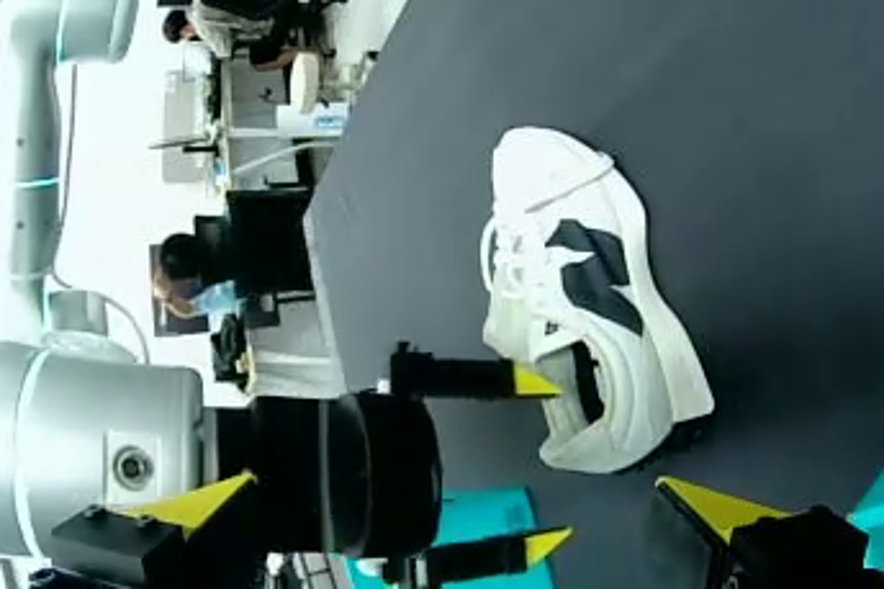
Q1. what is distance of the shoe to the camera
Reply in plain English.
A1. From the viewpoint of this photo, the shoe is 0.349m away.

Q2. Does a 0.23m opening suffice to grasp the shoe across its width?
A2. Yep

